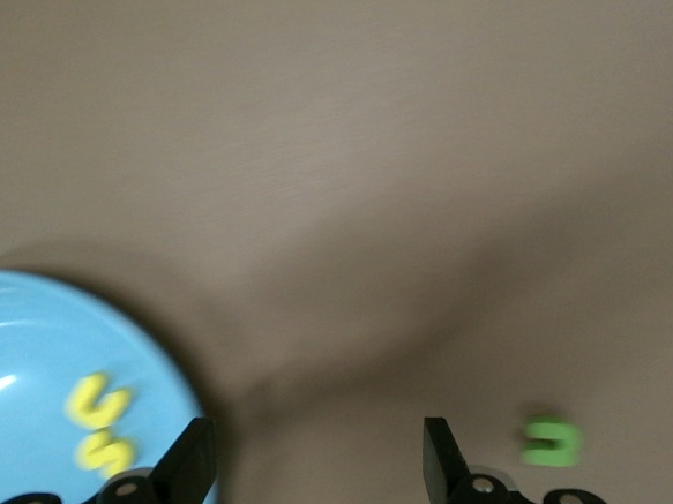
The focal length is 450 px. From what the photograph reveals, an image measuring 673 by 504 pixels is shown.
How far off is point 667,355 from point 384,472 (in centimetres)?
15.5

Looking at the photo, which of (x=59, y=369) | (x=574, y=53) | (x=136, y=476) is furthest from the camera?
(x=59, y=369)

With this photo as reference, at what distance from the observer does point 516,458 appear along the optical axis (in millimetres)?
226

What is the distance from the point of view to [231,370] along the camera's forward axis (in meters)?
0.23

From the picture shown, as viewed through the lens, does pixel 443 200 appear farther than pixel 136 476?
Yes

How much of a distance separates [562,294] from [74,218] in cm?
24.4

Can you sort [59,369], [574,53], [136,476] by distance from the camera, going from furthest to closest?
1. [59,369]
2. [574,53]
3. [136,476]

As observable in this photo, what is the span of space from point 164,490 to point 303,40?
189 mm

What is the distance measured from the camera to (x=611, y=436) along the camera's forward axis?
0.22 m

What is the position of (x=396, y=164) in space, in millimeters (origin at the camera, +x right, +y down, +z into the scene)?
(29, -42, 214)

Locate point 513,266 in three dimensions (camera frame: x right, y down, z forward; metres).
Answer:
(0.086, 0.007, 0.216)

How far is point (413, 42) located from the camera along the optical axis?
208 mm

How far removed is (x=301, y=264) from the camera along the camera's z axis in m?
0.22

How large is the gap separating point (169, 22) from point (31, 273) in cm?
14.1

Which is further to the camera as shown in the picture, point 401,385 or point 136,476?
point 401,385

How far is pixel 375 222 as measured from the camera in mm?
217

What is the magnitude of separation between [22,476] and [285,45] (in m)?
0.26

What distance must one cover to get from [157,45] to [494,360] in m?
0.22

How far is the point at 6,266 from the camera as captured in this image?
227mm

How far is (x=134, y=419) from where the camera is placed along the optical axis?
0.737 feet

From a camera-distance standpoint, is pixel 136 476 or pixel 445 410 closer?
pixel 136 476

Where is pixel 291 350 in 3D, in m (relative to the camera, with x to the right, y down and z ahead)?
(-0.023, 0.050, 0.225)

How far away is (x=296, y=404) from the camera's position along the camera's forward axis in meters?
0.23
